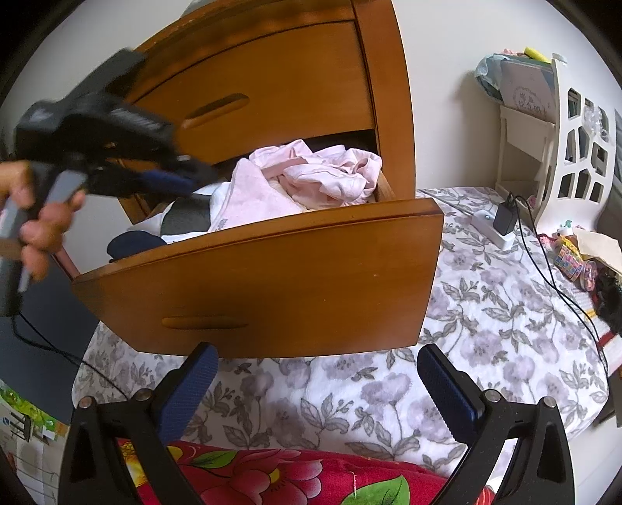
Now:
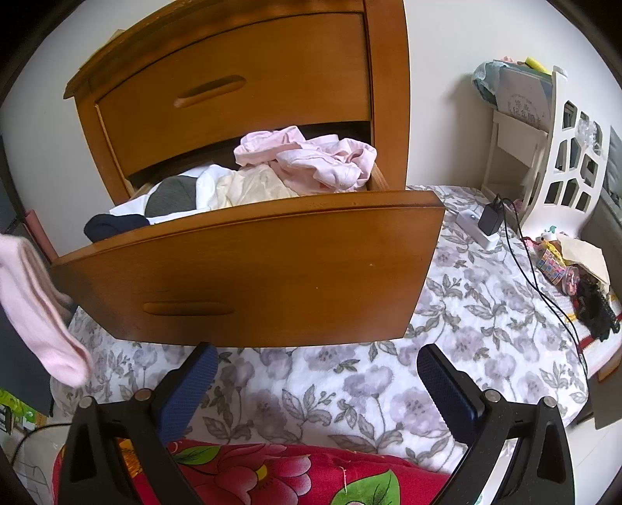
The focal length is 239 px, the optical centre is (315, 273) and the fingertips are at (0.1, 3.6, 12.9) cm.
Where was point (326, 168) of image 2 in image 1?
[331, 182]
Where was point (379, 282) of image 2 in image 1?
[385, 292]
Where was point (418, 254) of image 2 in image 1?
[421, 263]
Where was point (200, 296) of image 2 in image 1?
[214, 311]
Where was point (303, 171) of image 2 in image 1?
[309, 186]
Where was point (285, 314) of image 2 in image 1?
[297, 327]
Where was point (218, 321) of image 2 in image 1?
[233, 333]
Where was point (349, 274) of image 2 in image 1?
[355, 286]
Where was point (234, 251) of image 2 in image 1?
[244, 268]
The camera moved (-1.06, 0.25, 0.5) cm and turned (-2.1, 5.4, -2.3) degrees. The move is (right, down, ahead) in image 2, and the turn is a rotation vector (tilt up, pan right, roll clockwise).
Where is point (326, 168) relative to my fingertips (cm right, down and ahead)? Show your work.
In image 1: (331, 182)
Lens distortion: too large to triangulate
Depth by eye ≈ 18.7 cm
Right of the camera ≈ 0.9 cm
Down from the camera ≈ -8.8 cm
From the fingertips = (right, down, depth) - fingertips = (0.9, -8.8, 18.7) - (0.1, 3.6, 12.9) = (0.8, -12.4, 5.8) cm
Between the fingers? no
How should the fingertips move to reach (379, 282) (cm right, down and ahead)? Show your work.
In image 1: (385, 292)
Lens distortion: small
Without the rotation = (385, 292) rotated by (2.1, -5.4, 2.3) degrees = (360, 285)
Parallax in x = 360 - 379 = -19 px
Pixels from centre = 360 - 315 = 45 px
Depth = (focal length * move right - pixels from centre * move ahead) / parallax = (239 * (-1.06) - 45 * 0.5) / (-19) = (-253.34 - 22.5) / (-19) = -275.84 / (-19) = 14.5 cm
Right of the camera = (x - centre x) * depth / focal length = (379 - 315) * 14.5 / 239 = 3.9 cm
Down from the camera = (y - centre y) * depth / focal length = (282 - 273) * 14.5 / 239 = 0.5 cm
From the fingertips = (right, down, depth) - fingertips = (3.9, 0.5, 14.5) - (0.1, 3.6, 12.9) = (3.8, -3.1, 1.6) cm
Between the fingers? no
